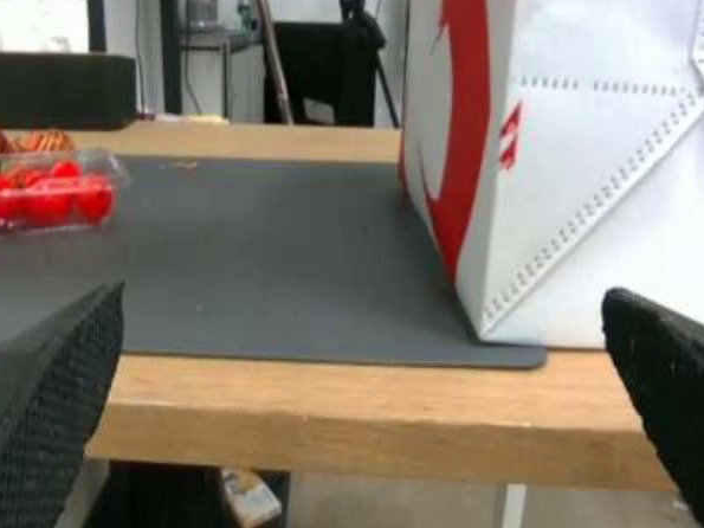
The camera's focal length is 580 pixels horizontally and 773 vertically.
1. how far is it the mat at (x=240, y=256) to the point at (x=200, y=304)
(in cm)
7.0
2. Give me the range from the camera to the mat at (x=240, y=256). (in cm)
37.2
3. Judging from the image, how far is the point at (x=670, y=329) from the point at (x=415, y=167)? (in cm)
32.9
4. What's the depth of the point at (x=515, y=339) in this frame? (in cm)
27.8
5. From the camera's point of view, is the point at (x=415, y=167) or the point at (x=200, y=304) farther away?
point at (x=415, y=167)
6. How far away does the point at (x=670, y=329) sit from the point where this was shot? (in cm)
10.3
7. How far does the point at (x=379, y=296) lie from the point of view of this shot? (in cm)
32.6
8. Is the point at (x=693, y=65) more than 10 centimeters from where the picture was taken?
Yes.
